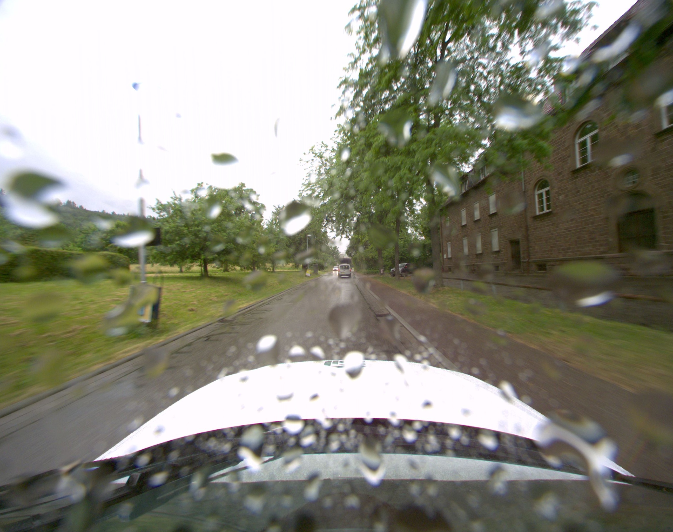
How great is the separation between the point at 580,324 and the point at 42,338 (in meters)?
10.2

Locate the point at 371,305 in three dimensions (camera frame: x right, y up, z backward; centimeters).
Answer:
(115, -152, -939)

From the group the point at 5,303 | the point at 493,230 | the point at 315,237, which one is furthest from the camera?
the point at 315,237

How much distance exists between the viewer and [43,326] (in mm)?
5177

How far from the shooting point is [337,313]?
8032mm

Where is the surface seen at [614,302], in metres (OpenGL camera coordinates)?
(7.12, -0.97, -6.56)

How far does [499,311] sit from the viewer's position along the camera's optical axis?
6360 millimetres

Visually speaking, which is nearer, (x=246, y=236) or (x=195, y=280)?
(x=195, y=280)

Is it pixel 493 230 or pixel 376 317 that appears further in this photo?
pixel 493 230

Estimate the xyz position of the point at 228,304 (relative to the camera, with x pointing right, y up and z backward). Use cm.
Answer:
(-482, -167, -1073)

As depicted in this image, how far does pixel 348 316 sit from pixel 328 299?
3.78 metres

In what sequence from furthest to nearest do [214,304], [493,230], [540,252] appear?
[493,230] → [540,252] → [214,304]

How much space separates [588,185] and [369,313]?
14.6 meters

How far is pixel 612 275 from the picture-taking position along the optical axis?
12.0 metres

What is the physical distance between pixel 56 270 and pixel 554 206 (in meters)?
27.6

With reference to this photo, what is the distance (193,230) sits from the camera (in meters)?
14.1

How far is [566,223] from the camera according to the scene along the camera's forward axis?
14.8 metres

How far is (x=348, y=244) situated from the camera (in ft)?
186

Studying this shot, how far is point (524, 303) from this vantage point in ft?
22.6

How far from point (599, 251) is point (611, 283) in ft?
15.0

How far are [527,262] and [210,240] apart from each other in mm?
20985

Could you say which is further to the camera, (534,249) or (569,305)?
(534,249)

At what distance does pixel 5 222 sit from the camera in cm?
2259
